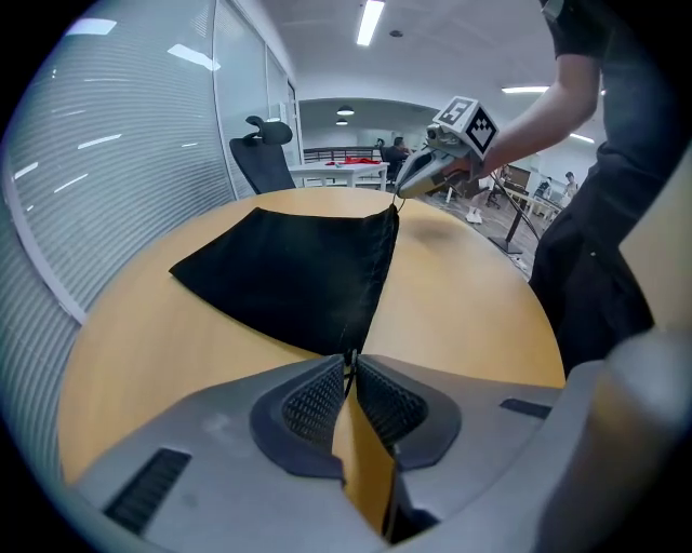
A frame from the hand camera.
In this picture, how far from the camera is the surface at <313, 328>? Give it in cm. The surface at <313, 328> sits about 14.2 cm away.
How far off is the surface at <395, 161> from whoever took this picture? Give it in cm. I'd say 310.3 cm.
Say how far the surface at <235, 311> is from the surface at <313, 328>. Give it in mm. 91 mm or so.
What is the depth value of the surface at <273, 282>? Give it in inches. Its depth is about 7.3 in.
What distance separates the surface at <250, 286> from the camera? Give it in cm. Roughly 18.2 cm from the viewpoint.
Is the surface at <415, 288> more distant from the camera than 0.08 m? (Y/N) Y.
